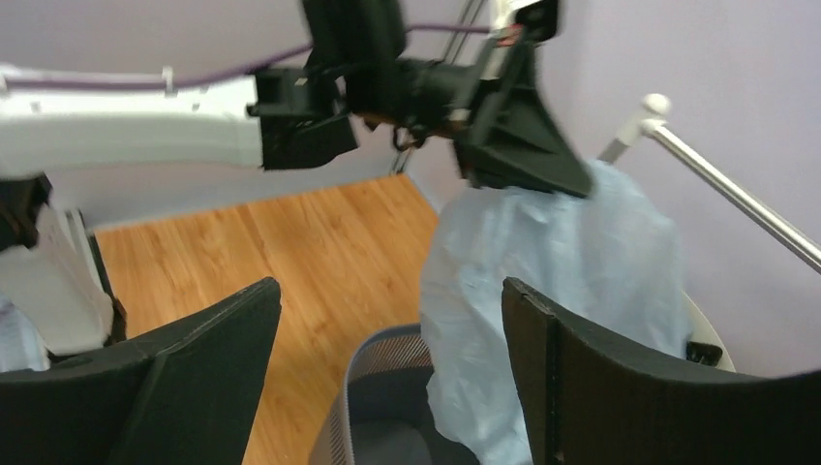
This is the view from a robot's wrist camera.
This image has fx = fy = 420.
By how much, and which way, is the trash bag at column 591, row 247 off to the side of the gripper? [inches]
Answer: right: 4.9
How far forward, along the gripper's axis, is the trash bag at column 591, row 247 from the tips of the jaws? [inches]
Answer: 3.3
